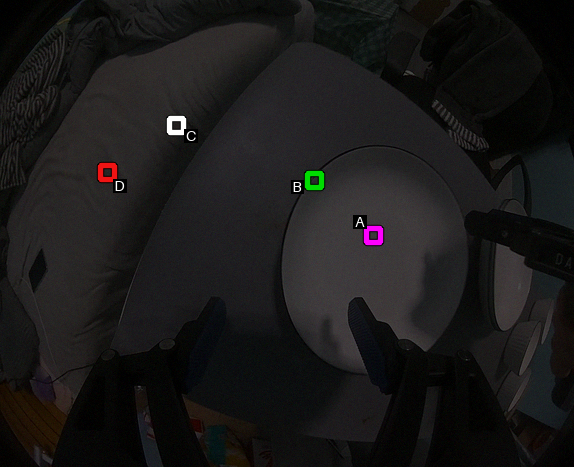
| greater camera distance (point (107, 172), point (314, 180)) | point (107, 172) |
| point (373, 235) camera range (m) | 0.167 |
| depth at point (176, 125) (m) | 0.407 |
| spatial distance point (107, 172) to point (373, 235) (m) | 0.536 |
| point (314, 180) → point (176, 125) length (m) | 0.449 |
